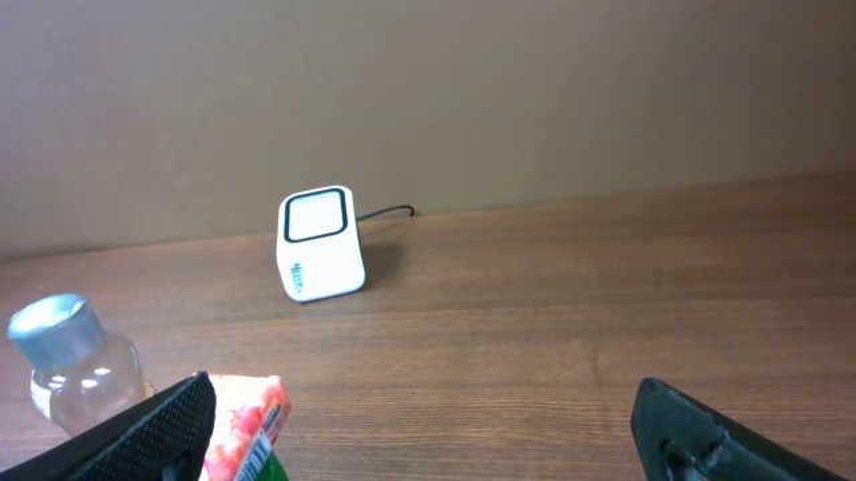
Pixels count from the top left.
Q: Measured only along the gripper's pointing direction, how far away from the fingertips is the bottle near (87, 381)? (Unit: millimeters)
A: 87
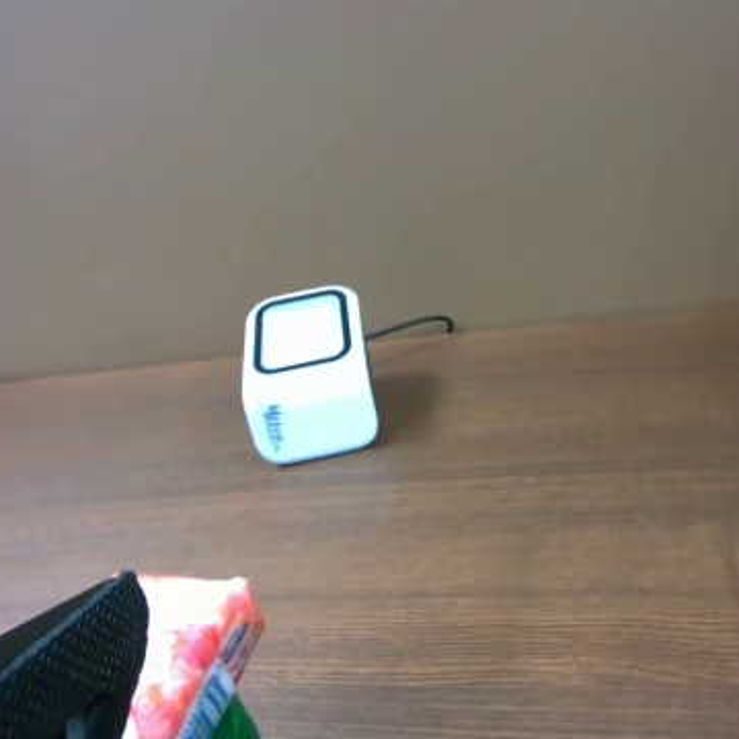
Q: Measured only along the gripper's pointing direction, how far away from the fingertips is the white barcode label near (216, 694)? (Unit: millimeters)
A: 63
